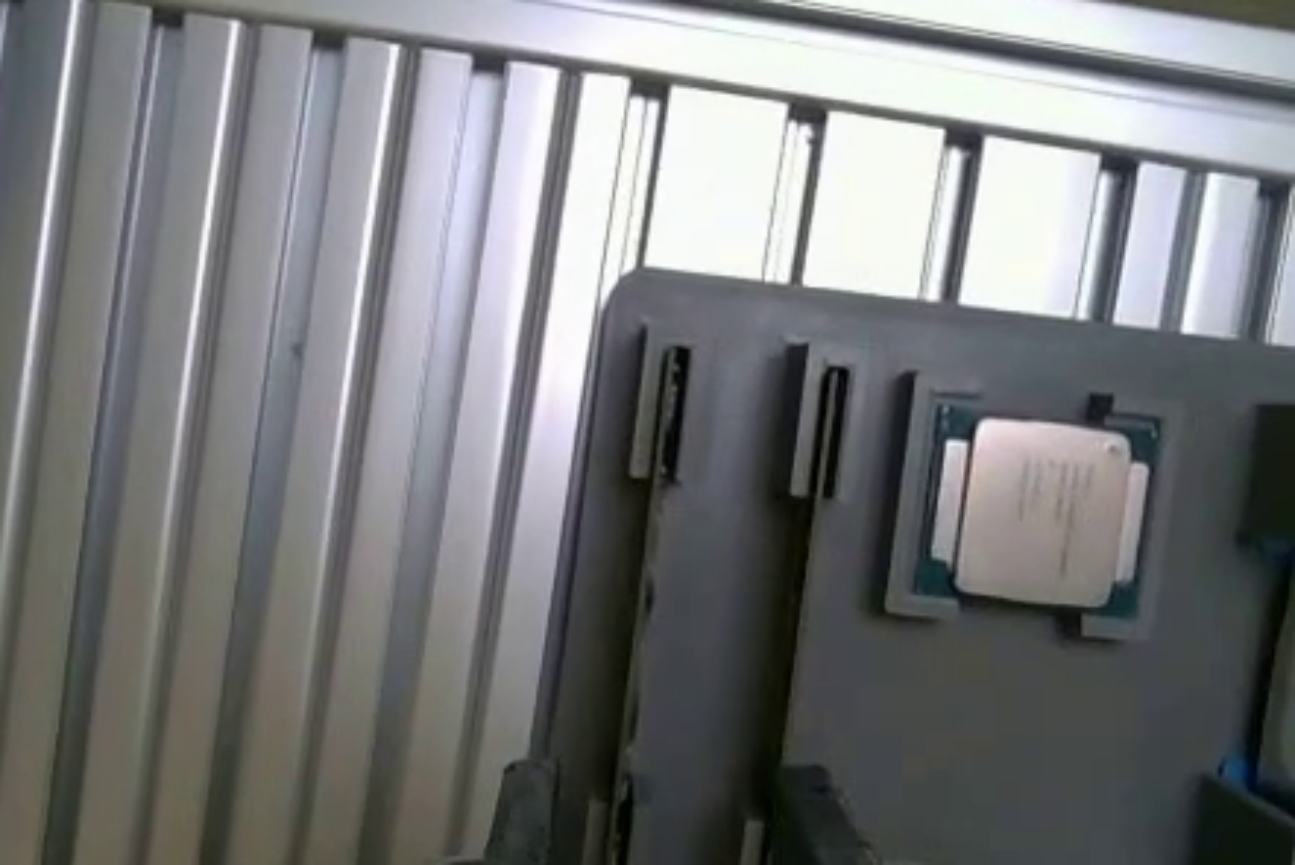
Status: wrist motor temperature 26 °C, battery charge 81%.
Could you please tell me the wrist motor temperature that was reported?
The wrist motor temperature was reported as 26 °C.
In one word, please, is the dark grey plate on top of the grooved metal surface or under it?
On
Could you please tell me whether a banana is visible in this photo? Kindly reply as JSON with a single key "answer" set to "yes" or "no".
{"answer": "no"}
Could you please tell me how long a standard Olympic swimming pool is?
A standard Olympic swimming pool is 50 metres long.
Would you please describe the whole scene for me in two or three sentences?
A dark grey plate with raised brackets and narrow slots rests on a grooved, silvery metal surface. A square processor chip with a silver top and green edges sits in one of the brackets. Dark gripper fingers can be seen along the bottom edge of the photo.
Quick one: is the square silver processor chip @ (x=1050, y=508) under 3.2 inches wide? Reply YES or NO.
YES
